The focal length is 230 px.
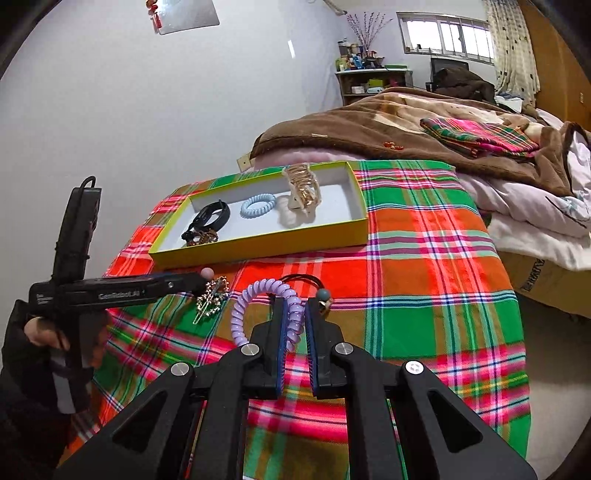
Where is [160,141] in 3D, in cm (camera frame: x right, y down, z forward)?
(-61.9, -49.4, 83.5)

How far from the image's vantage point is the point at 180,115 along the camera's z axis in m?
0.867

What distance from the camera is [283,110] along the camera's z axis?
4.605 feet

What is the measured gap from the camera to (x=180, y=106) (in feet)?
2.775

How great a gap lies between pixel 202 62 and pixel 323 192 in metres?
1.154

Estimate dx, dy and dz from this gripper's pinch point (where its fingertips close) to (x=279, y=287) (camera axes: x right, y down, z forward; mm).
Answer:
(-10, -12, 11)

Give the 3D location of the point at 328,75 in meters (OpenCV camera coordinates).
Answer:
(0.328, -1.644, 1.686)

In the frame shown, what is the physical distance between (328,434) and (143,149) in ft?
3.674

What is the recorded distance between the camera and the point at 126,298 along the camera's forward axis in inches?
5.25

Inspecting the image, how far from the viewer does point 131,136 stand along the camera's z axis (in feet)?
2.337

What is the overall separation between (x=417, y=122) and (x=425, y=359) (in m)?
0.802

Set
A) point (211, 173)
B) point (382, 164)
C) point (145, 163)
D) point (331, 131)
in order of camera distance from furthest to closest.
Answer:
1. point (211, 173)
2. point (145, 163)
3. point (331, 131)
4. point (382, 164)

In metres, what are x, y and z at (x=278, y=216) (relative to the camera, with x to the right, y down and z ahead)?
(-0.021, -0.042, 0.301)

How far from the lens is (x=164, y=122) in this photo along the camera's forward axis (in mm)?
818

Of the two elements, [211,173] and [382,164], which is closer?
[382,164]

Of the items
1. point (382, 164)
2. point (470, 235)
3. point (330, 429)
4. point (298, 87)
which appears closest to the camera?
point (330, 429)

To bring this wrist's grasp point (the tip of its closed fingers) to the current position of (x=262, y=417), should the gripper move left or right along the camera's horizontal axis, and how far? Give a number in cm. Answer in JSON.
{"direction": "left", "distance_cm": 2.3}

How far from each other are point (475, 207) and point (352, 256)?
20.2 centimetres

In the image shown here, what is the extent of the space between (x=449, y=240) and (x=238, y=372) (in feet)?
0.766

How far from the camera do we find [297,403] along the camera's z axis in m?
0.133

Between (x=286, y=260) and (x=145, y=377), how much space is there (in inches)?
7.75

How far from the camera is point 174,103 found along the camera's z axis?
81.7 cm

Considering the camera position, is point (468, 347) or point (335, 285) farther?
point (335, 285)

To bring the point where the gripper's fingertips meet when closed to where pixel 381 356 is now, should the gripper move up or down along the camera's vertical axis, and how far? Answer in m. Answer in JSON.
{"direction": "down", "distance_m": 0.043}

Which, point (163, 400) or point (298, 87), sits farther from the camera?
point (298, 87)

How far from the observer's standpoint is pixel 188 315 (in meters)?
0.213

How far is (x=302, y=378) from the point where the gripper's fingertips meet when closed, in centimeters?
6.2
